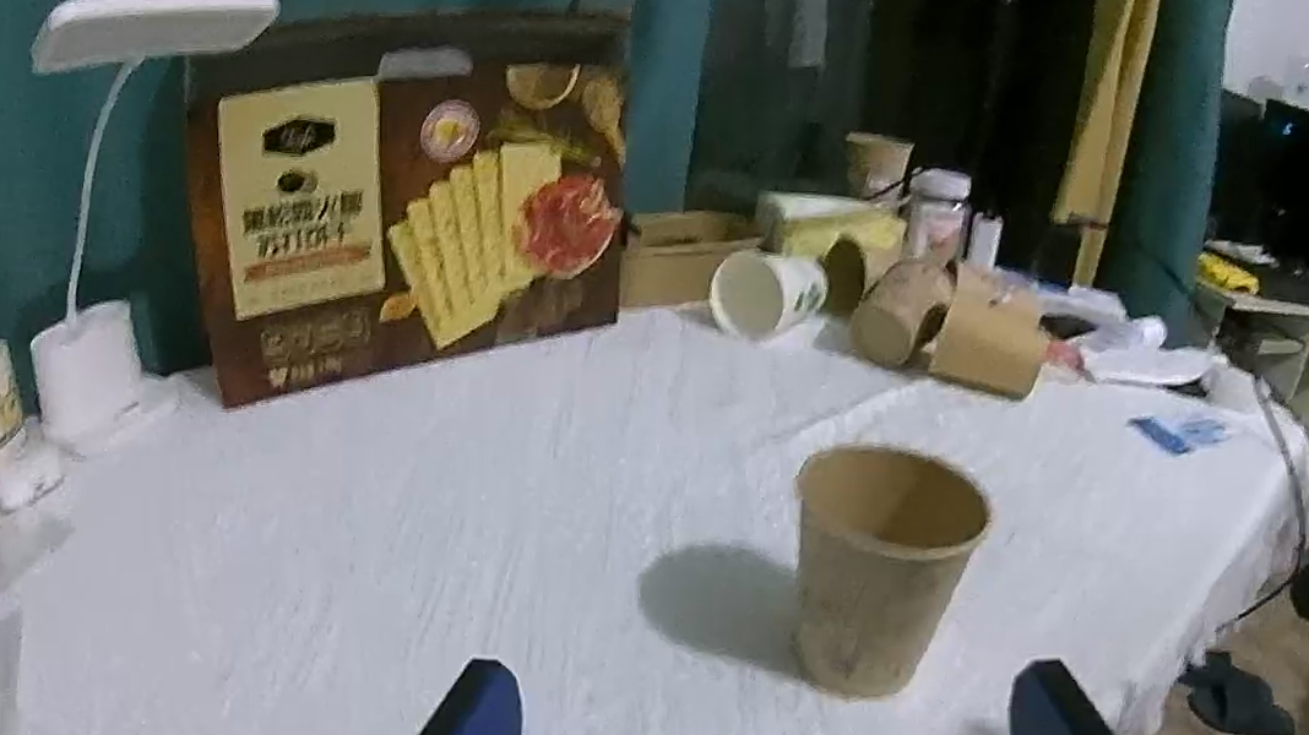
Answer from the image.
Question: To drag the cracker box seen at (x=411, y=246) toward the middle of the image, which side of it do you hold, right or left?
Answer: Right.

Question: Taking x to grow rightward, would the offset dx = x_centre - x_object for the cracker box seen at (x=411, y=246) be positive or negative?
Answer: Positive.

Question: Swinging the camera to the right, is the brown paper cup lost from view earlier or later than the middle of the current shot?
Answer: Later.

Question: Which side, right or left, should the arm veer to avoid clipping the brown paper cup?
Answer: Left.

